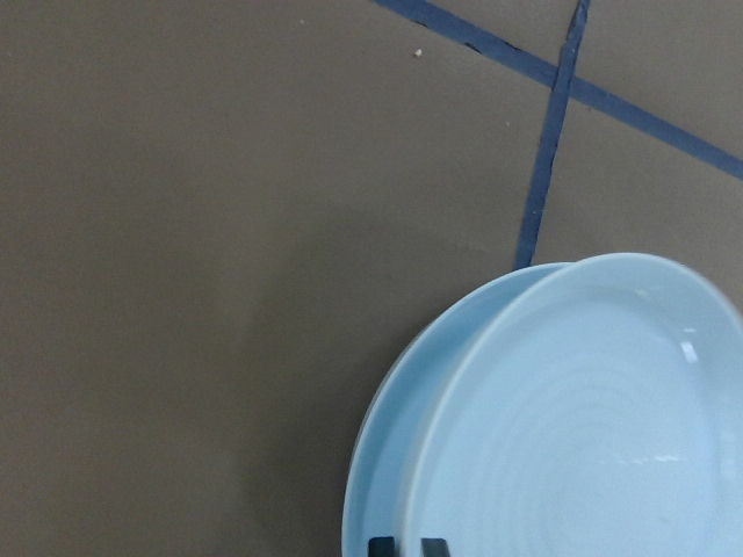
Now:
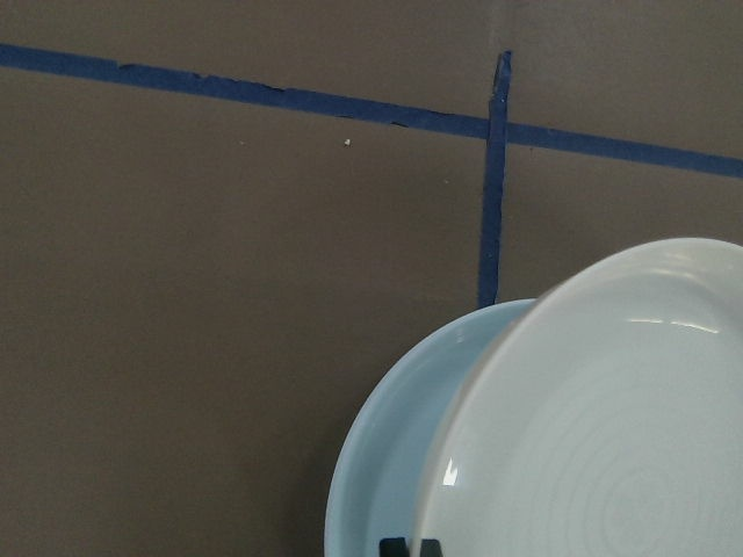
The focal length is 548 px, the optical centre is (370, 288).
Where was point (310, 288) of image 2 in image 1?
[353, 211]
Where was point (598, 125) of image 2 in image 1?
[649, 101]
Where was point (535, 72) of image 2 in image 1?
[607, 29]
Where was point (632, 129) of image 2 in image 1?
[675, 113]
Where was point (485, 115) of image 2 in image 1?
[555, 62]
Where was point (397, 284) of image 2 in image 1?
[442, 225]
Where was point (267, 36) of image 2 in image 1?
out of view
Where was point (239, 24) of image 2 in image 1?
out of view
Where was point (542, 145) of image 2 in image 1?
[599, 108]
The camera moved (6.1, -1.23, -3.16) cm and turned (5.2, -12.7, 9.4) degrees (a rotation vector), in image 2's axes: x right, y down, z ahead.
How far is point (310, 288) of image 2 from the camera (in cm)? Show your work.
Match in image 1: (353, 211)
Lens distortion: small
Corrected for the turn = (353, 211) rotated by (-5.2, 12.7, -9.4) degrees = (466, 254)
Shift in x = 466 - 310 = 156 px
Pixels from centre = 466 - 370 = 96 px
Depth = (focal length * move right - pixels from centre * move ahead) / shift = (548 * 6.1 - 96 * (-3.16)) / 156 = (3342.8 - (-303.36)) / 156 = 3646.16 / 156 = 23.4 cm
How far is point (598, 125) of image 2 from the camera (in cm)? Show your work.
Match in image 1: (649, 101)
Lens distortion: small
Corrected for the turn = (649, 101) rotated by (-5.2, 12.7, -9.4) degrees = (774, 74)
Shift in x = 774 - 598 = 176 px
Pixels from centre = 774 - 370 = 404 px
Depth = (focal length * move right - pixels from centre * move ahead) / shift = (548 * 6.1 - 404 * (-3.16)) / 176 = (3342.8 - (-1276.64)) / 176 = 4619.44 / 176 = 26.2 cm
